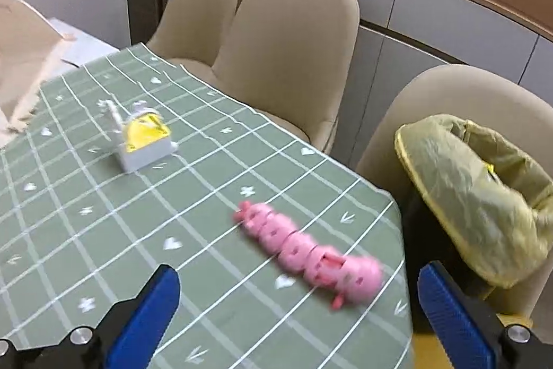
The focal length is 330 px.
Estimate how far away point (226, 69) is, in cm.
99.0
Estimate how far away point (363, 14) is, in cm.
88.4
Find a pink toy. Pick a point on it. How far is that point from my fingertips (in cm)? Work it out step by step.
Where the fingertips would meet: at (296, 268), depth: about 13.1 cm
Pink toy: at (354, 279), depth: about 24.6 cm
Forward = object depth - fingertip depth = 24.6 - 13.1 = 11.5 cm
Right of the fingertips: about 4.6 cm
Down from the fingertips: about 4.1 cm
Distance = sqrt(forward^2 + right^2 + down^2) = sqrt(11.5^2 + 4.6^2 + 4.1^2) = 13.0 cm
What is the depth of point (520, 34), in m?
0.63
